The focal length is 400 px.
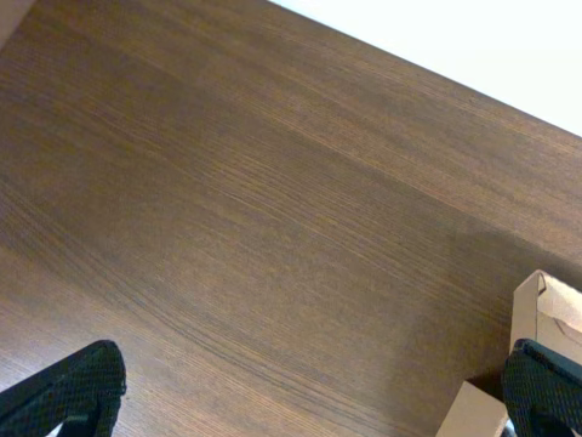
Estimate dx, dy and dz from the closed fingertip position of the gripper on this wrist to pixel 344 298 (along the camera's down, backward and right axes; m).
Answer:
(0.055, -0.342, 0.054)

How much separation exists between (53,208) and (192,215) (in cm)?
16.7

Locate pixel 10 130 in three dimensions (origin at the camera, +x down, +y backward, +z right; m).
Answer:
(-0.109, -0.513, -0.348)

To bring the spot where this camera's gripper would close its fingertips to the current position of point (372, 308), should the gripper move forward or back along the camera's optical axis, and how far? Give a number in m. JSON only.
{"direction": "forward", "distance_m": 0.337}

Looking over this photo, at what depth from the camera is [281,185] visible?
47.0cm

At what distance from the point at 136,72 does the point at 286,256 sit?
30.6 centimetres

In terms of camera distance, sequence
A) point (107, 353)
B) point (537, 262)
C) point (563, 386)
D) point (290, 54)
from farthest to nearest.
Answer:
point (290, 54)
point (537, 262)
point (107, 353)
point (563, 386)

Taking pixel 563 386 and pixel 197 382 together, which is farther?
pixel 197 382

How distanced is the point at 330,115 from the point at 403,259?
7.64 inches

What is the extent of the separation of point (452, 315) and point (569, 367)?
0.382 m

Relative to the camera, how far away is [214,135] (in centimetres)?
48.9

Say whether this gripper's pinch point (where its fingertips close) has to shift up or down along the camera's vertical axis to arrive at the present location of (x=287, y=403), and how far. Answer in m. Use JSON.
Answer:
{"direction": "down", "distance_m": 0.164}

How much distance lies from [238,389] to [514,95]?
461mm

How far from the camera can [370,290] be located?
1.431 feet

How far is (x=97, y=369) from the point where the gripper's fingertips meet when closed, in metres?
0.049

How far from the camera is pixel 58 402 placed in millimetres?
75

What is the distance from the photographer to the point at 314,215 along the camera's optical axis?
0.459 m

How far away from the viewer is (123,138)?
1.635 ft

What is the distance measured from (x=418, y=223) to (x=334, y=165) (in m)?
0.121

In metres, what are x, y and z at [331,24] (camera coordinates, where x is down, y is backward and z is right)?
(-0.249, -0.503, 0.053)

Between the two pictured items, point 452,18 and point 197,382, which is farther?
point 197,382

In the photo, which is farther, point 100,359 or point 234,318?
point 234,318

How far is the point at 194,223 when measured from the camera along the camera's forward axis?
18.46 inches

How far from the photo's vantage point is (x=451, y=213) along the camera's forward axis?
17.54 inches

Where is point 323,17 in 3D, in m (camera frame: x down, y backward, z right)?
(-0.256, -0.500, 0.042)

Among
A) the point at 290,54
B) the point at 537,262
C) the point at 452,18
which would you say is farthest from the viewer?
the point at 290,54

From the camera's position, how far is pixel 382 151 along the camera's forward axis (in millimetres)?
468
